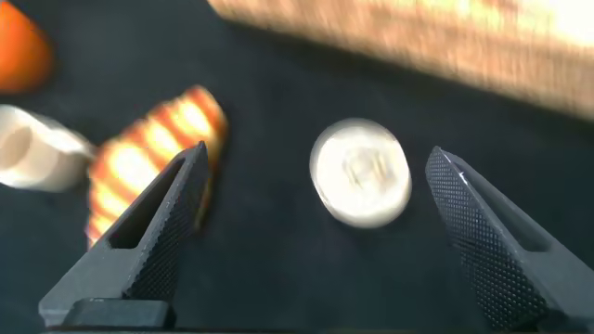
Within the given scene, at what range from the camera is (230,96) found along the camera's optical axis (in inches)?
10.20

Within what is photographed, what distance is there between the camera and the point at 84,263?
0.077m

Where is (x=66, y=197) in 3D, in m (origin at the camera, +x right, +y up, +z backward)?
(-0.198, -0.024, -0.259)

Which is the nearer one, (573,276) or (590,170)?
(573,276)

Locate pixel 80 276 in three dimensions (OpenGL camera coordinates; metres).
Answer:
(-0.053, -0.026, -0.074)

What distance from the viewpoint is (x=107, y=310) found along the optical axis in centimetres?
6.7

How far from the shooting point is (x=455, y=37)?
0.213 metres

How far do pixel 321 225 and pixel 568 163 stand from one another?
19.9 centimetres

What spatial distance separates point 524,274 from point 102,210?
0.800ft

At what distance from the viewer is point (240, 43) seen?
26.4 cm

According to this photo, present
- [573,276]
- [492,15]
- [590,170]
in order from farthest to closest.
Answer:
[590,170] > [492,15] > [573,276]

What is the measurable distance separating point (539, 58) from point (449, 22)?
0.066 m

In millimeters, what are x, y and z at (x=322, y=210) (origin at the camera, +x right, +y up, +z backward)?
(22, -32, -245)

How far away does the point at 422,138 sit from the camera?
0.245m

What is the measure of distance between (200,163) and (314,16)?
7.29 inches

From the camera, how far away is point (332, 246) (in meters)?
0.238

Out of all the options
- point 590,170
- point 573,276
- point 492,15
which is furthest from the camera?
point 590,170

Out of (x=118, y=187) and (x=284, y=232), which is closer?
(x=118, y=187)

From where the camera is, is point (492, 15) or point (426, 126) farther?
point (426, 126)

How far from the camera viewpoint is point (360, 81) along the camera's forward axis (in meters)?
0.253

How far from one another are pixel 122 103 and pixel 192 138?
3.52 inches

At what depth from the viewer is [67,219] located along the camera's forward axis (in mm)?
256

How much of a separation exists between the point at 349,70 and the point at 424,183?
11.1 cm
